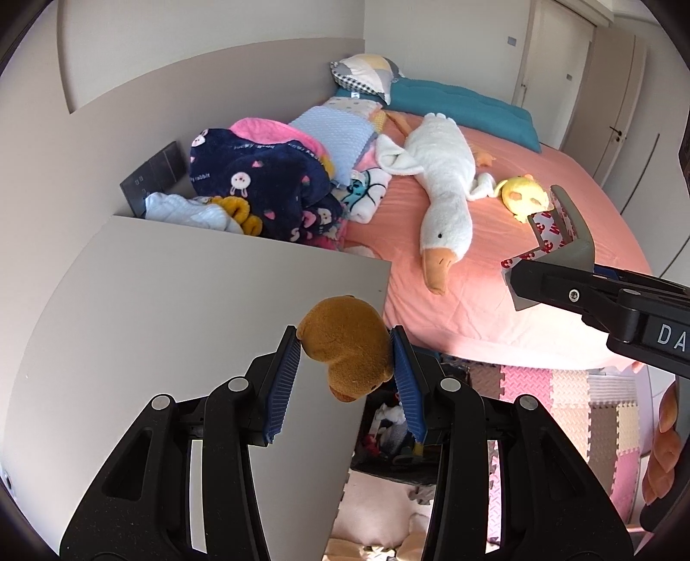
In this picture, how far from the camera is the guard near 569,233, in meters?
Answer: 0.112 meters
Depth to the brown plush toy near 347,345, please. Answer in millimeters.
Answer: 101 millimeters
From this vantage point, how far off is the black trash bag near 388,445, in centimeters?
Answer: 72.9 centimeters
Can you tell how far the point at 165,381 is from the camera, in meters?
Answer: 0.185 meters
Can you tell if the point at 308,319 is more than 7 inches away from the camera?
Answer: nope
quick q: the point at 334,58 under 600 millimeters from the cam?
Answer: nope
